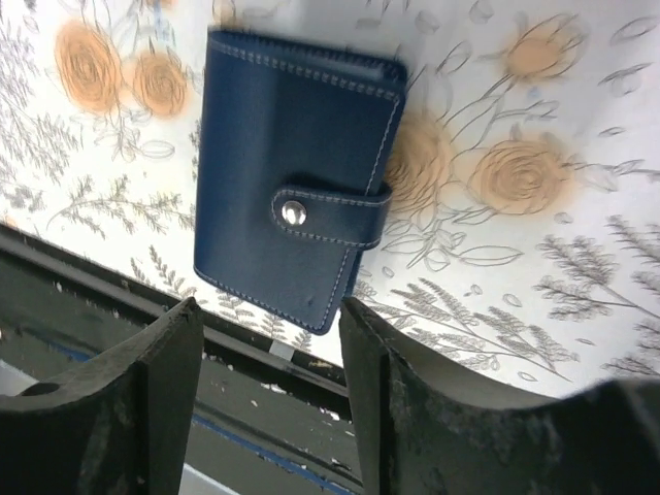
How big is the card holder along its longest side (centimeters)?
Approximately 10.8 cm.
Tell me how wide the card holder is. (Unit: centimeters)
7.7 cm, roughly.
